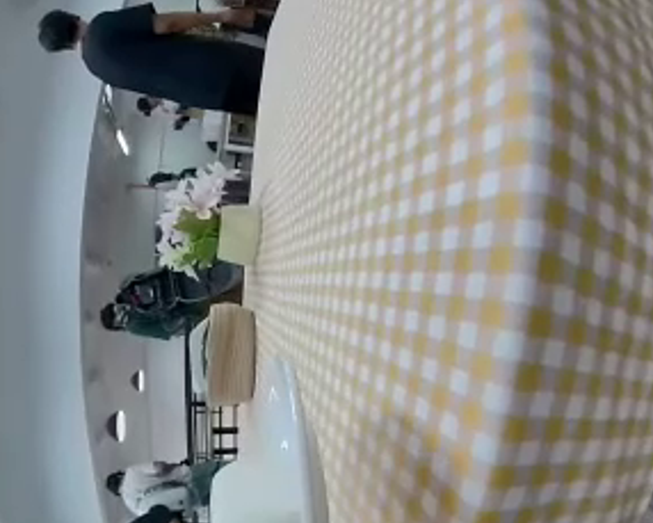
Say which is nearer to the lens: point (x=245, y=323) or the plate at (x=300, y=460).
The plate at (x=300, y=460)
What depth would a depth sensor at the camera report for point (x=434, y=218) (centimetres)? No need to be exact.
Approx. 17 cm
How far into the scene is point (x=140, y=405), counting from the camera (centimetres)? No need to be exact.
Approx. 398 cm
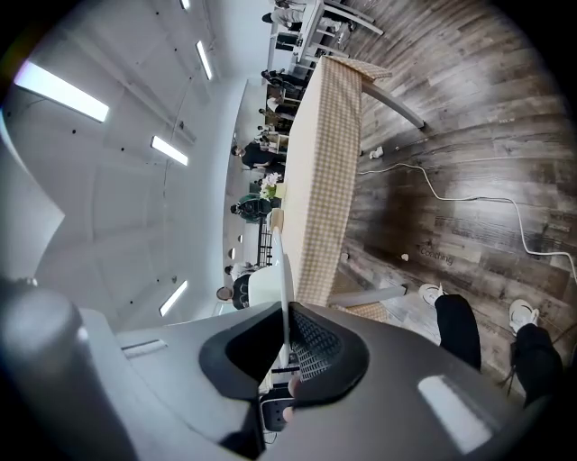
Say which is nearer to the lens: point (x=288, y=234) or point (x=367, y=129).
Point (x=288, y=234)
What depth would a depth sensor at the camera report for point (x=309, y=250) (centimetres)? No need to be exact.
Approx. 48 cm
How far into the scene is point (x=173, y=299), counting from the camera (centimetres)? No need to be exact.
Approx. 229 cm
